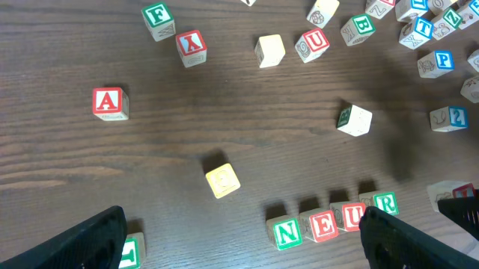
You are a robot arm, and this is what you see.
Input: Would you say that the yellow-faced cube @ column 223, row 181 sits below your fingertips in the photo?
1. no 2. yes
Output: 1. no
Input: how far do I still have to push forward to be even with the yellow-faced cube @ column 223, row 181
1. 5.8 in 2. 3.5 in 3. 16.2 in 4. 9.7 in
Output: 1. 5.8 in
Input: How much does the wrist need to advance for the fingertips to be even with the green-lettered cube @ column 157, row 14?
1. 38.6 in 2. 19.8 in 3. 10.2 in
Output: 3. 10.2 in
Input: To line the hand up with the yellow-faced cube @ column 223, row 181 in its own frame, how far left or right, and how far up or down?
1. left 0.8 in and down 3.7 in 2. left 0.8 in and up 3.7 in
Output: 1. left 0.8 in and down 3.7 in
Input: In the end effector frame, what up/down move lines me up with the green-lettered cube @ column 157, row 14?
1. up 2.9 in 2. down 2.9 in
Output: 1. up 2.9 in
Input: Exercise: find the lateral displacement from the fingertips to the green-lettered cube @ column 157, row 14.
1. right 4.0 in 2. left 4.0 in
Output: 2. left 4.0 in
